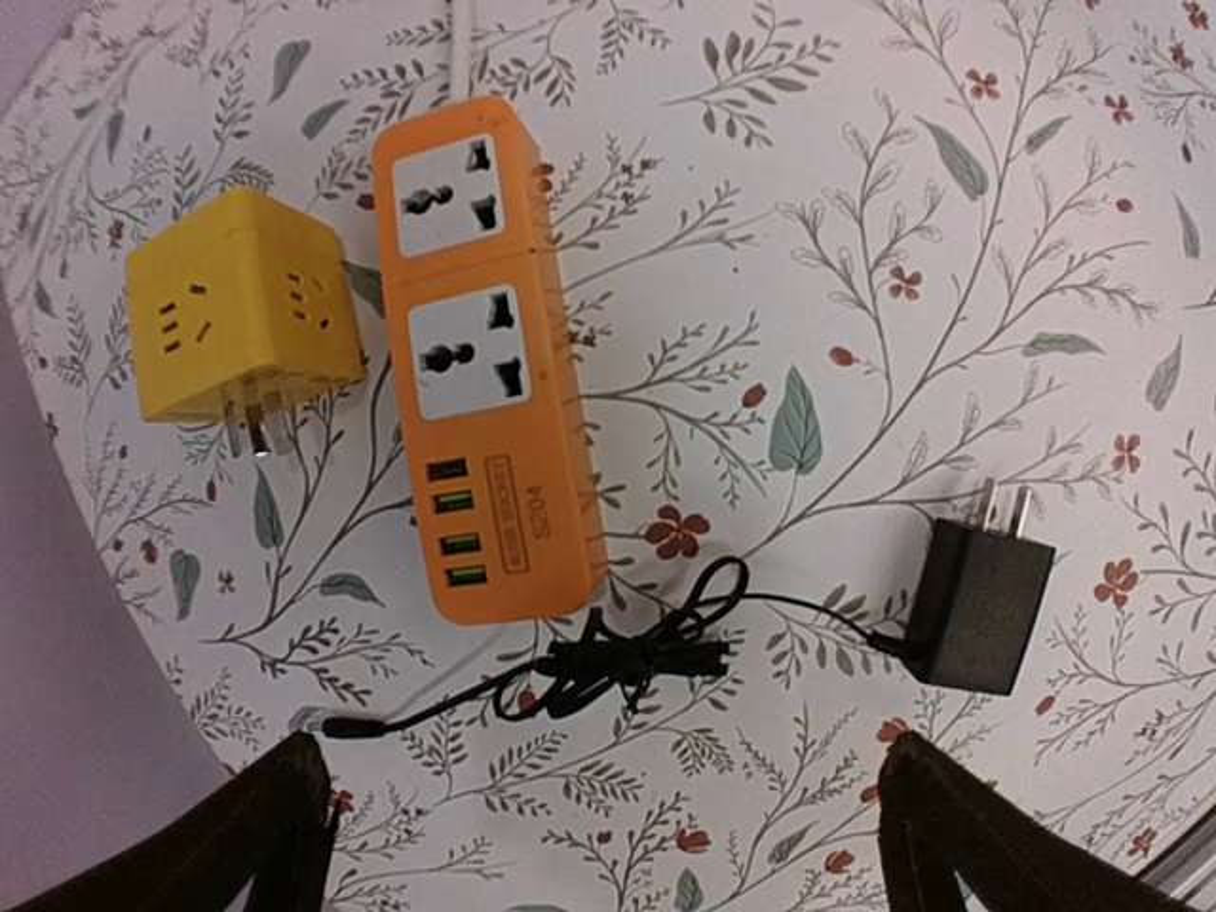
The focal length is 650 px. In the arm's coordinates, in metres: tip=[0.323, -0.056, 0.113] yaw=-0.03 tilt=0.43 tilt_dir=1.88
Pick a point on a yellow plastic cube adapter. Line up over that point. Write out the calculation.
Yellow plastic cube adapter: pixel (238, 299)
Where the gripper would land: (653, 617)
Error right in the image ≈ -0.114 m
Error up in the image ≈ 0.094 m
Image right, in the arm's axes = (cos(yaw), sin(yaw)) = (cos(-0.03), sin(-0.03)) = (1.000, -0.030)
Image up, in the arm's axes = (-sin(yaw), cos(yaw)) = (0.030, 1.000)
Move = error right × image right + error up × image up = -0.114 × (1.000, -0.030) + 0.094 × (0.030, 1.000) = (-0.111, 0.097) m
Goal = tip + move = (0.323, -0.056) + (-0.111, 0.097) = (0.212, 0.041) m
Length of the move = √((-0.111)² + 0.097²) = 0.147 m
Lined up to begin with (within 0.02 m)? 0.147 ≥ 0.02, so no
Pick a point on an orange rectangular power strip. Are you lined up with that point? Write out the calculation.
Orange rectangular power strip: pixel (479, 337)
Where the gripper would land: (653, 617)
Error right in the image ≈ -0.047 m
Error up in the image ≈ 0.082 m
Image right, in the arm's axes = (cos(yaw), sin(yaw)) = (cos(-0.03), sin(-0.03)) = (1.000, -0.030)
Image up, in the arm's axes = (-sin(yaw), cos(yaw)) = (0.030, 1.000)
Move = error right × image right + error up × image up = -0.047 × (1.000, -0.030) + 0.082 × (0.030, 1.000) = (-0.045, 0.083) m
Goal = tip + move = (0.323, -0.056) + (-0.045, 0.083) = (0.278, 0.027) m
Length of the move = √((-0.045)² + 0.083²) = 0.094 m
Lined up (within 0.02 m)? 0.094 ≥ 0.02, so no
